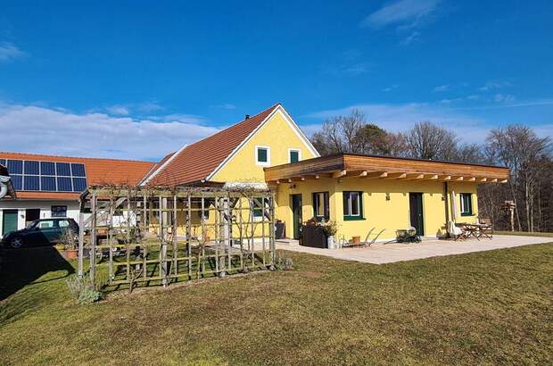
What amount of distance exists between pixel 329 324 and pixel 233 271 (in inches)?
183

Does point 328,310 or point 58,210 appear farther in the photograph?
point 58,210

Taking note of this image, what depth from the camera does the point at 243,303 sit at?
639 cm

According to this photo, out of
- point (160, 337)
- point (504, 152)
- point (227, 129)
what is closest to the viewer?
point (160, 337)

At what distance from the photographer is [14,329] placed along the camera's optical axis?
5316mm

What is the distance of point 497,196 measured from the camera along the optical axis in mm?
35312

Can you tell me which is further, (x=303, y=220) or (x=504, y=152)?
(x=504, y=152)

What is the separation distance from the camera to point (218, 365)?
399cm

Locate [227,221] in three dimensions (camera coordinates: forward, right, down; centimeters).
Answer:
(912, -123, 98)

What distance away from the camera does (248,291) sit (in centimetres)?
727

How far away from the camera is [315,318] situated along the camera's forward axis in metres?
5.52

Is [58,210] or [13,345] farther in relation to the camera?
[58,210]

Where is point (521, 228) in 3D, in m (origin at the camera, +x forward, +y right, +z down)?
(33.78, 22.88, 4.29)

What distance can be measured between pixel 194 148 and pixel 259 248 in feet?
43.4

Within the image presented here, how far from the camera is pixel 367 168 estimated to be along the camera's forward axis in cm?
1374

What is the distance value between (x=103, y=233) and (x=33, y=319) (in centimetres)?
1006

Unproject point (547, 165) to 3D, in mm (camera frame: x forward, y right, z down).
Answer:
(31688, 23724, -1524)

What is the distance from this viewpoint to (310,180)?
52.2ft

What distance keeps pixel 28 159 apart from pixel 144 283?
2307 cm

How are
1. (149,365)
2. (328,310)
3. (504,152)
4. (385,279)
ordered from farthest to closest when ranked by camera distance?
(504,152) → (385,279) → (328,310) → (149,365)

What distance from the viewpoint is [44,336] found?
5008mm

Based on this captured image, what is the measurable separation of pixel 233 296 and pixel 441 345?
378 cm

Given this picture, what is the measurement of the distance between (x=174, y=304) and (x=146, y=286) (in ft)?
6.12
